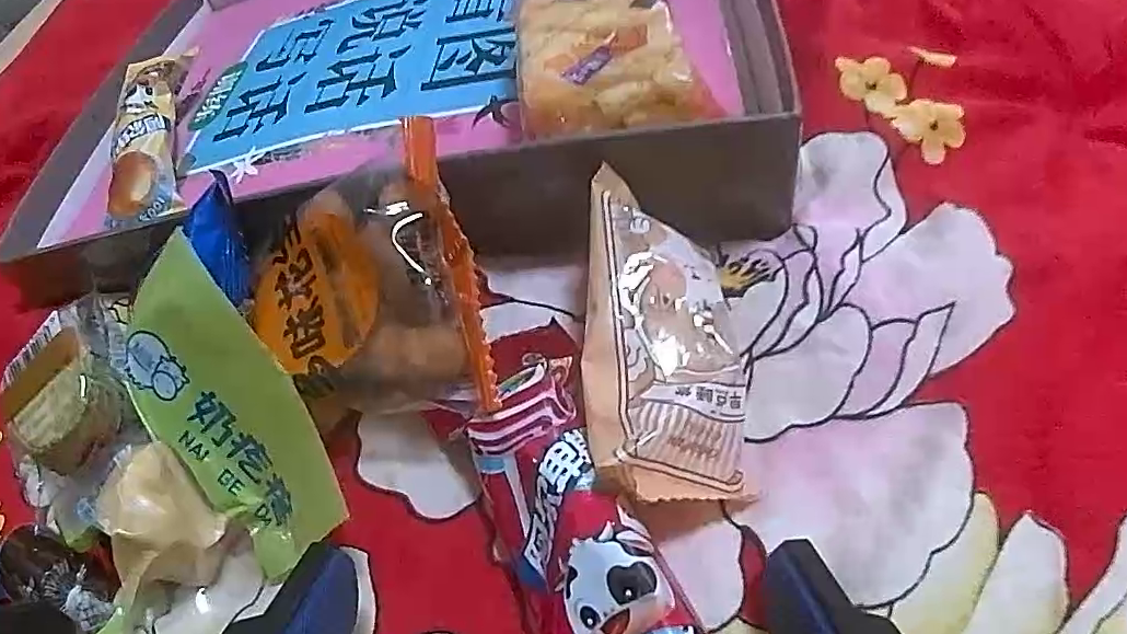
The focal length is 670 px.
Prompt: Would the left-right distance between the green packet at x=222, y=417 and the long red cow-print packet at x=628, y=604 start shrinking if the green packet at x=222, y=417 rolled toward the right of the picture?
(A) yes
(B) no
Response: A

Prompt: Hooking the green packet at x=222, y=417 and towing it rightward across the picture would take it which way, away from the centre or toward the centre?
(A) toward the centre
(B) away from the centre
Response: A

